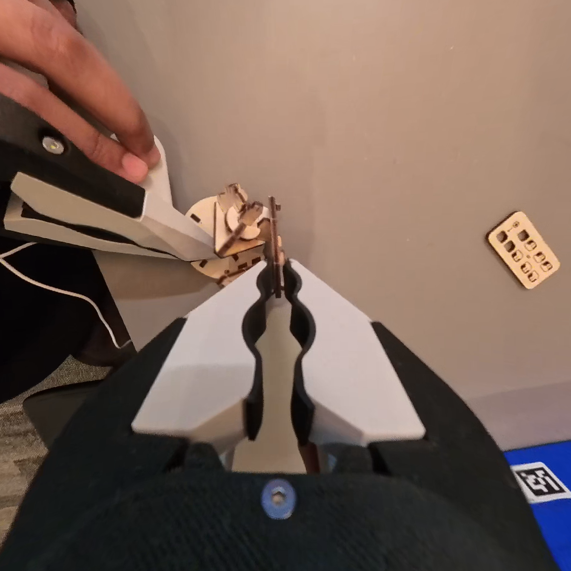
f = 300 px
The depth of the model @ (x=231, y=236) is 13.5 centimeters.
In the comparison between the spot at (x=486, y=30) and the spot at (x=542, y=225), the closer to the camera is the spot at (x=486, y=30).
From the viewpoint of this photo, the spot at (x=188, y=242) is 15.7 centimeters away.
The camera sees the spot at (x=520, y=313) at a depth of 22.2 centimeters.
